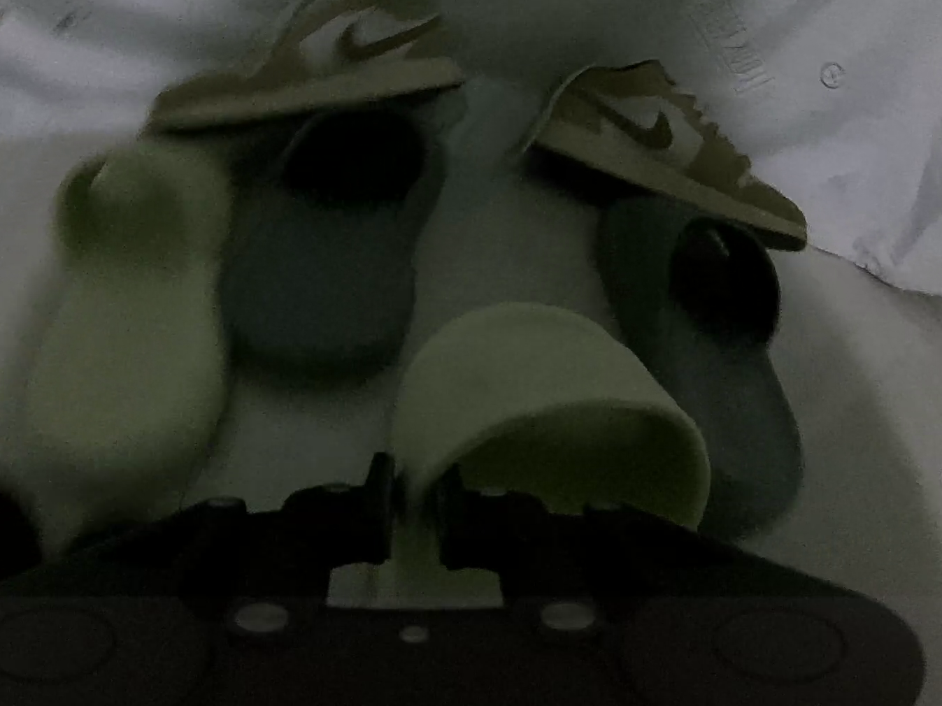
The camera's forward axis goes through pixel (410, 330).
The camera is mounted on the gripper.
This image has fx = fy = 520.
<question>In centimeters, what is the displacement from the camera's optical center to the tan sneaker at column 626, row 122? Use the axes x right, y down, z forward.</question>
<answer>(15.9, -16.3, 34.3)</answer>
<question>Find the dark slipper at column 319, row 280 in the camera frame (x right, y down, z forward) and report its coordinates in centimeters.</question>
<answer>(-4.7, -2.8, 25.1)</answer>
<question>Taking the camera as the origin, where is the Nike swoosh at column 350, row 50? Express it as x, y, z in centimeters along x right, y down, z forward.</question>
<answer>(-4.5, -20.2, 32.2)</answer>
